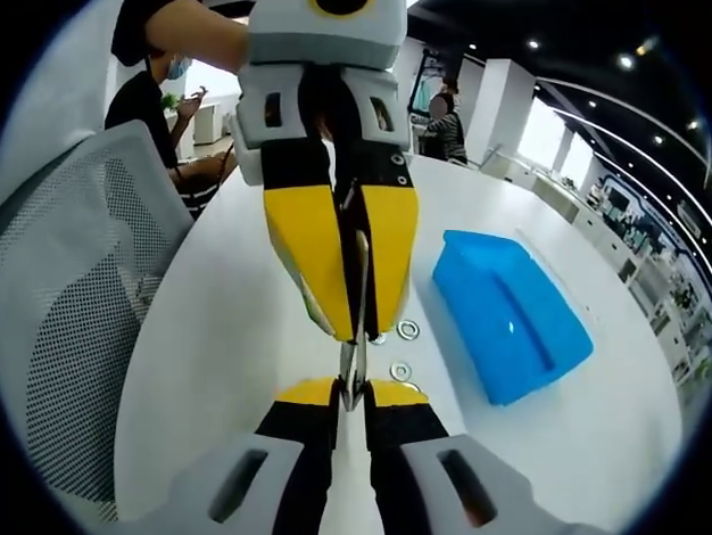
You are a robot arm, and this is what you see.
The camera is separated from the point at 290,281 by 0.21m.
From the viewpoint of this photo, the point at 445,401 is 0.14m away.
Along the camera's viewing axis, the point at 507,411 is 0.14m out.
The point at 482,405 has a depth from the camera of 0.14m.
